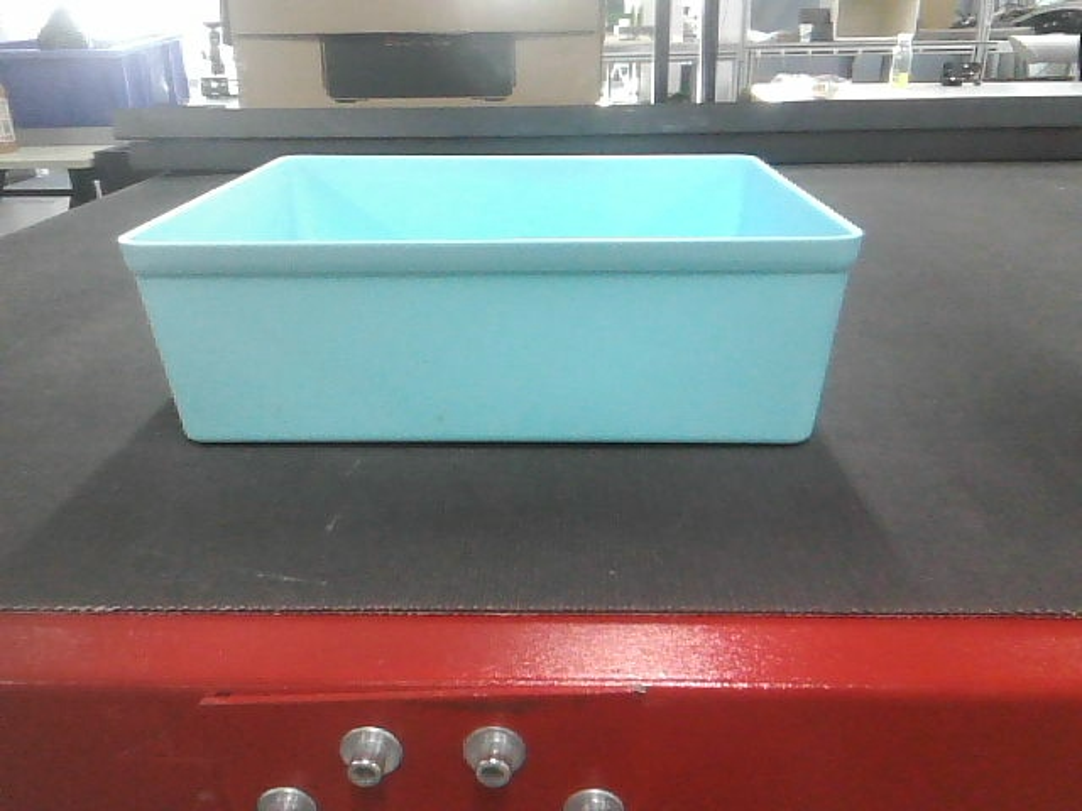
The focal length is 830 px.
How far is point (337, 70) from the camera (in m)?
1.10
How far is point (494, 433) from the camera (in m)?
0.39
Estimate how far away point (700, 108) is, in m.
1.07
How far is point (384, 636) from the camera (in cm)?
28.0
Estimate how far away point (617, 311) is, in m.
0.36
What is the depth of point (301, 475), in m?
0.38
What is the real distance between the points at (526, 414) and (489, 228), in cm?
23.3
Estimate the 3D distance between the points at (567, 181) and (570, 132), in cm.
56.0
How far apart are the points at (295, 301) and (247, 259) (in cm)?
2.6
